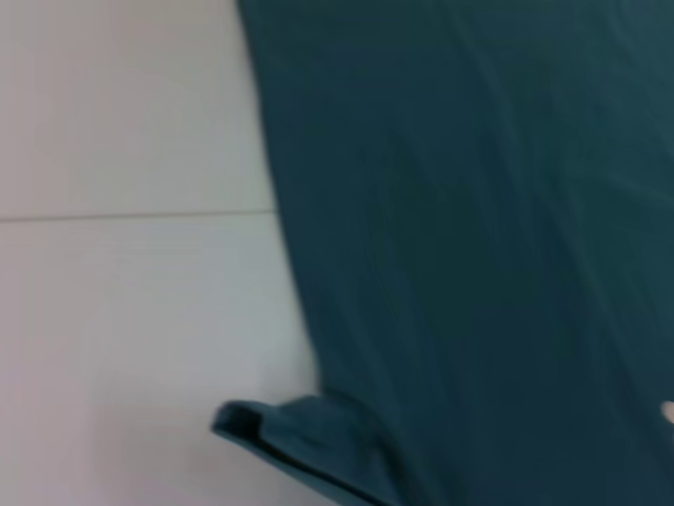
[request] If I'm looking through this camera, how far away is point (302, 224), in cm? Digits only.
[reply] 37.2
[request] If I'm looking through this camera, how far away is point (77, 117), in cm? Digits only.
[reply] 39.7
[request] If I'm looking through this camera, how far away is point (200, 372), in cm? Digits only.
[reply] 30.5
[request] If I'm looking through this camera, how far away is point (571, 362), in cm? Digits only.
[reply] 34.0
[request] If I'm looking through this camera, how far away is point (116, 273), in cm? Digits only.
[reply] 33.1
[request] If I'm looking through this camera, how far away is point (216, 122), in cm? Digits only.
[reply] 41.6
